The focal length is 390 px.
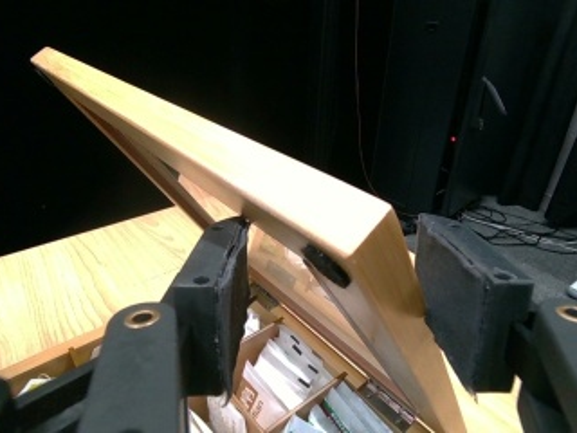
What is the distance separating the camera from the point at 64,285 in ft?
1.481

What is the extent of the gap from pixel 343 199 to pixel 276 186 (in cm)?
1.4

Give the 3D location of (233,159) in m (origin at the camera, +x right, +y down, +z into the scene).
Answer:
(-0.012, -0.013, 0.088)

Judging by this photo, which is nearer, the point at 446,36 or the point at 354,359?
the point at 354,359

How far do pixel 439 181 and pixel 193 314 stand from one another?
1.759m

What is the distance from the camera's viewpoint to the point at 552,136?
1779mm

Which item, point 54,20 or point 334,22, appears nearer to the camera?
point 54,20

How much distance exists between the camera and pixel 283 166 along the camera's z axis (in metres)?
0.081

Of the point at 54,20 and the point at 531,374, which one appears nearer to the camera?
the point at 531,374

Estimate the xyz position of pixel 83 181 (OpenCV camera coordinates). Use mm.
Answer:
(-499, -86, 967)

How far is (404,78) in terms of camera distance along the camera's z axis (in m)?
1.540

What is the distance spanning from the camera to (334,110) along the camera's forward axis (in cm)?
151.1

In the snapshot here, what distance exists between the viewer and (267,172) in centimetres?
8.1

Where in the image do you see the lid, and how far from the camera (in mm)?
[278,192], 77 mm

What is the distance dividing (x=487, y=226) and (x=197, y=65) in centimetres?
151.4

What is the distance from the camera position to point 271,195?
0.077m

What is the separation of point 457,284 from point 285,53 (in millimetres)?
1273

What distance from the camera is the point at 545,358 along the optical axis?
59 mm
